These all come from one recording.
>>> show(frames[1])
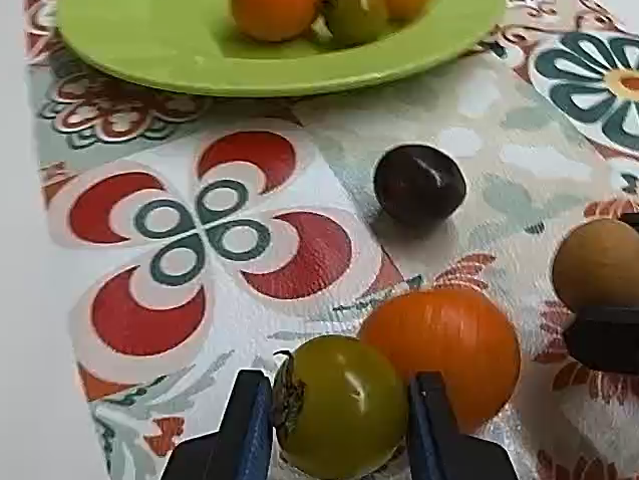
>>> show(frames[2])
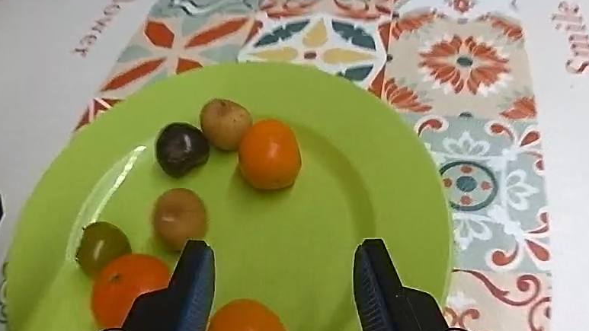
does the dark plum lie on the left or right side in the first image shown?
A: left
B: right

B

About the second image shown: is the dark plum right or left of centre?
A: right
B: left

B

